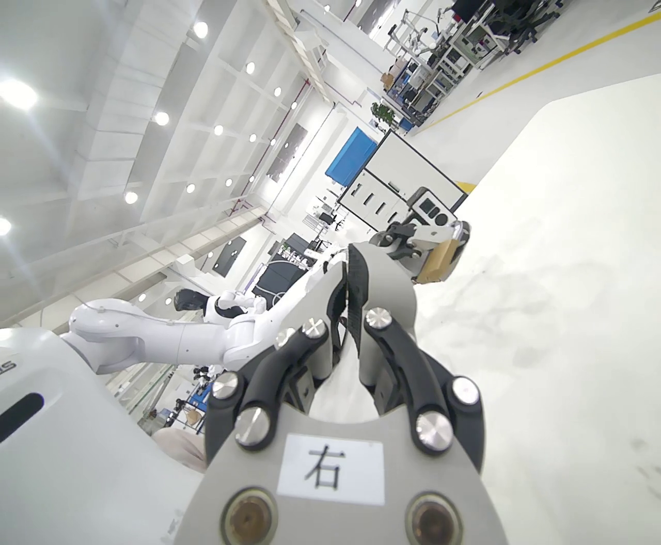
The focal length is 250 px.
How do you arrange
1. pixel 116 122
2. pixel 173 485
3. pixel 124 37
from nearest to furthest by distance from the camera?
1. pixel 173 485
2. pixel 124 37
3. pixel 116 122

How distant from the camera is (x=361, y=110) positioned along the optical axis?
17.198ft

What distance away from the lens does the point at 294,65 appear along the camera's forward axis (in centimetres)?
493.8

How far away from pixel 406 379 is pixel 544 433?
222mm

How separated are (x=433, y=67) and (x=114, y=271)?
6.07 metres

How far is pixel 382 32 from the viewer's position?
4.59 m

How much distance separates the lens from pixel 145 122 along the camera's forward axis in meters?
3.10

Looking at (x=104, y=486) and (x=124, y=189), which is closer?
(x=104, y=486)

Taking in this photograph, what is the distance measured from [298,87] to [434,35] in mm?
2798

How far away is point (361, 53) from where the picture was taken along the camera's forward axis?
3.86m

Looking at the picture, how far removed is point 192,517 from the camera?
4.3 centimetres

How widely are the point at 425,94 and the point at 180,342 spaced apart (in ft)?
17.08

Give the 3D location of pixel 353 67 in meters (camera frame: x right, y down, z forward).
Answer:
(0.258, -3.108, 3.964)

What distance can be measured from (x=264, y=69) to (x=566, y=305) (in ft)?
18.29

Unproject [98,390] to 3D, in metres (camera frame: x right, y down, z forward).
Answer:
(-0.350, 0.191, 0.333)

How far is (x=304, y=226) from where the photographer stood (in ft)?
18.37

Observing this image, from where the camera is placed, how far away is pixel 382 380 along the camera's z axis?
0.08 m

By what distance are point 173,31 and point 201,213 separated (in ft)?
10.40

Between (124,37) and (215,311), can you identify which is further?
(124,37)

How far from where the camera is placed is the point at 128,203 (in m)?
3.59

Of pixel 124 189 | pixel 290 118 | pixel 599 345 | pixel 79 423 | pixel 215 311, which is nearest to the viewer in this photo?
pixel 599 345

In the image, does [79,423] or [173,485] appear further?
[173,485]

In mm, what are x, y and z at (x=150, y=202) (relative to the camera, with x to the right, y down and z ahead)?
(-3066, -935, 3925)
